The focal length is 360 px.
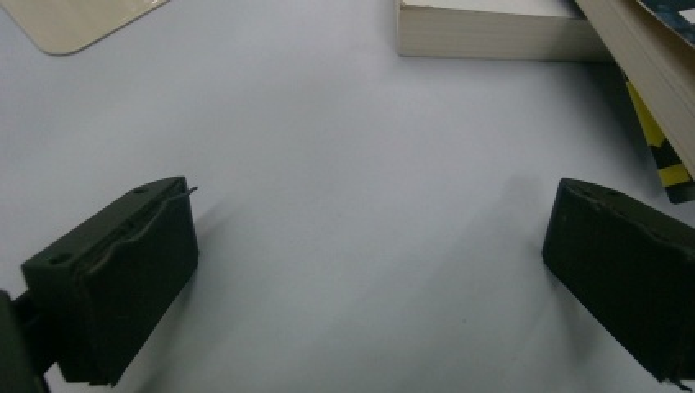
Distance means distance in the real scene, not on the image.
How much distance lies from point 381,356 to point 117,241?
0.063 meters

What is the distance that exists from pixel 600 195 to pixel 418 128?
0.175 ft

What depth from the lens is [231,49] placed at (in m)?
0.123

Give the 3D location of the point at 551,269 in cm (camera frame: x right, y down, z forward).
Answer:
(5.4, 1.9, 9.3)

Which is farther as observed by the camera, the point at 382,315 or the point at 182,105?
the point at 182,105

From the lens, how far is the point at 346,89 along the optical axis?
11.7cm

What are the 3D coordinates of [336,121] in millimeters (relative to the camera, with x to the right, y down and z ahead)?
(-3, -23, 112)

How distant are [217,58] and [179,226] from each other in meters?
0.070

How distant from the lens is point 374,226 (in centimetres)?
9.9

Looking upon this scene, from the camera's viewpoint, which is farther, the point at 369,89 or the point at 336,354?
the point at 369,89

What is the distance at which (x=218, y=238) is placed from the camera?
9.7 cm

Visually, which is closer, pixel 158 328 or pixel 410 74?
pixel 158 328

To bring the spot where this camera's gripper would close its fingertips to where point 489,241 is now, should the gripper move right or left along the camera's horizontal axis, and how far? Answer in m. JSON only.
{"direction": "right", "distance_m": 0.029}

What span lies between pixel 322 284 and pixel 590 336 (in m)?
0.069

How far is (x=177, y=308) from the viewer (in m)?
0.090

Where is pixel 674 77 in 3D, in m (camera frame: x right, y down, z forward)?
(0.078, -0.028, 0.084)

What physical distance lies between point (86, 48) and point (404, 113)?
11.2cm

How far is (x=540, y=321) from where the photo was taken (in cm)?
9.0

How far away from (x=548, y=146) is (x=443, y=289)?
0.187 ft

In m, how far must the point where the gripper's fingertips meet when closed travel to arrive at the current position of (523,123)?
0.053

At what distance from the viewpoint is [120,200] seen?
0.072m

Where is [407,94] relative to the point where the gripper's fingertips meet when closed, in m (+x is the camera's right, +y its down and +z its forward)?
(0.010, -0.035, 0.005)

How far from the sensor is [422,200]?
102mm

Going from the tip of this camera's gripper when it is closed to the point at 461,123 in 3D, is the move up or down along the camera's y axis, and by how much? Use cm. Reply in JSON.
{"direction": "up", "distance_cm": 2.5}

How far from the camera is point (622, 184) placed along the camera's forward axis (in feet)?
0.344
